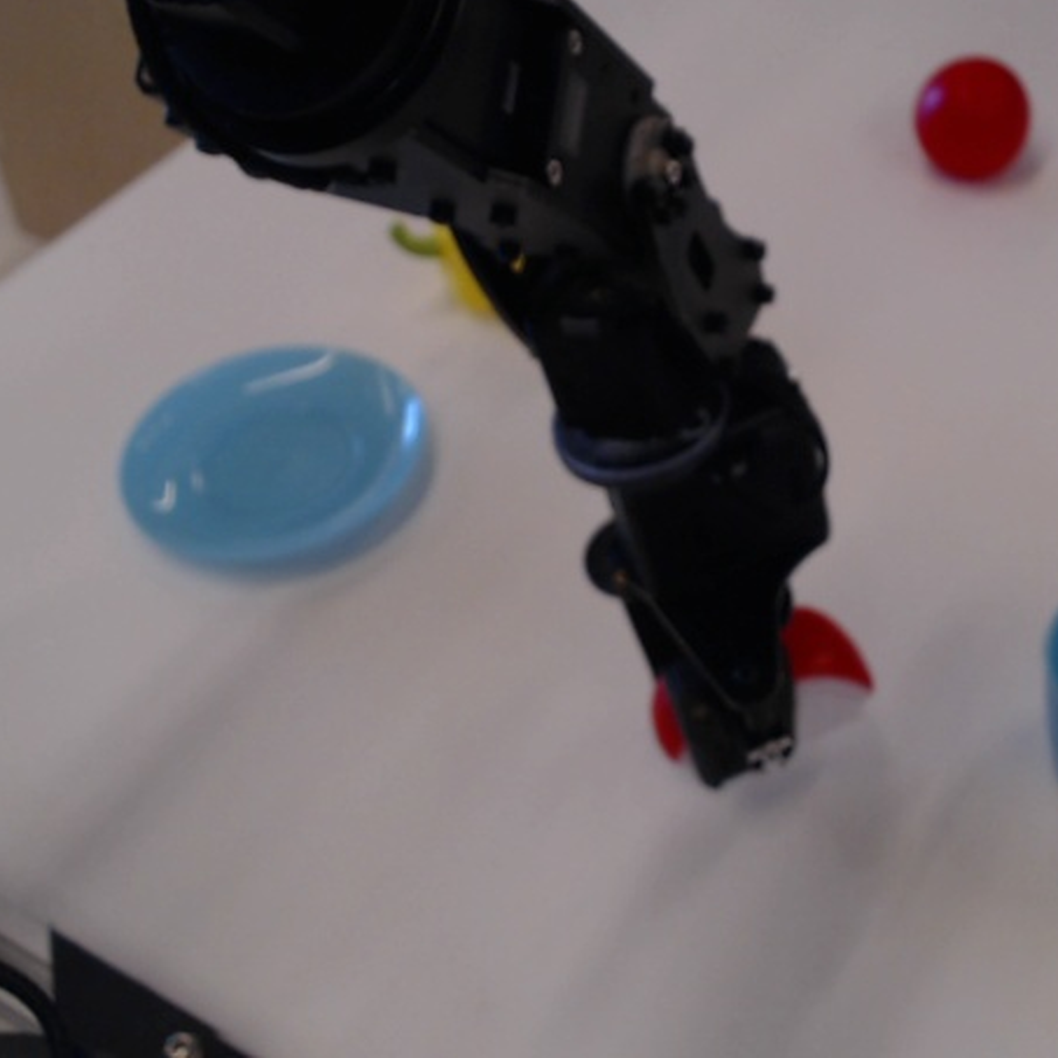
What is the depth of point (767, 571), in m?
0.335
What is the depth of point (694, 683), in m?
0.334
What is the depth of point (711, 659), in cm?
31.9
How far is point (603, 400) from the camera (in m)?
0.298
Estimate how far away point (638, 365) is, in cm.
28.6
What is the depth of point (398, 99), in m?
0.188
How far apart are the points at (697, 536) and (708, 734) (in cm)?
5.2
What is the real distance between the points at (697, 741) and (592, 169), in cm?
15.7
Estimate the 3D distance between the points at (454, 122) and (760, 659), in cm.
14.9
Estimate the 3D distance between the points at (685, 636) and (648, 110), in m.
0.124
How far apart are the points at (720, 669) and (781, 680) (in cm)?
2.8
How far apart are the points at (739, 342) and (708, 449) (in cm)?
2.4
